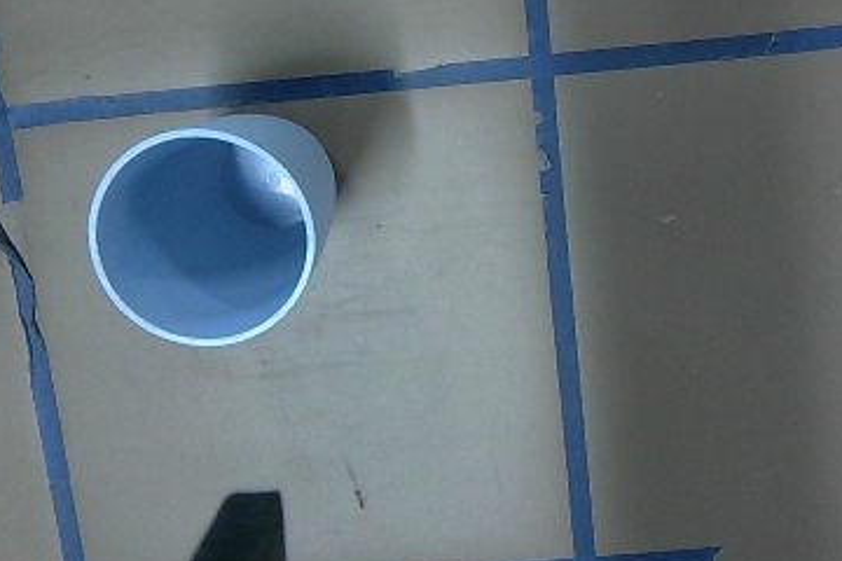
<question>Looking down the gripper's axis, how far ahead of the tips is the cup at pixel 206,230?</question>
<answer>0.301 meters</answer>
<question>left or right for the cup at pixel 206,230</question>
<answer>left</answer>
